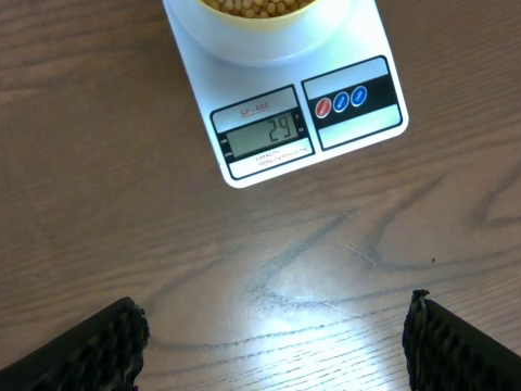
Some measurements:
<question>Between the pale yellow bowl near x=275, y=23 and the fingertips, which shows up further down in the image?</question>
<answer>the fingertips</answer>
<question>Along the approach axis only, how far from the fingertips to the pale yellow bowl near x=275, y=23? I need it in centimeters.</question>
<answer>16.1 centimeters</answer>
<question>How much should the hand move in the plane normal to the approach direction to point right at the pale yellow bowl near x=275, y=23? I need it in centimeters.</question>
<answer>left by 0.1 centimeters, then up by 7.3 centimeters</answer>
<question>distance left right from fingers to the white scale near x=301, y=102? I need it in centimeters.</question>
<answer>right by 1.8 centimeters</answer>
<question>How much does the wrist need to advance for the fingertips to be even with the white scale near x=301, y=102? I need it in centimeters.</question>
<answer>20.0 centimeters</answer>
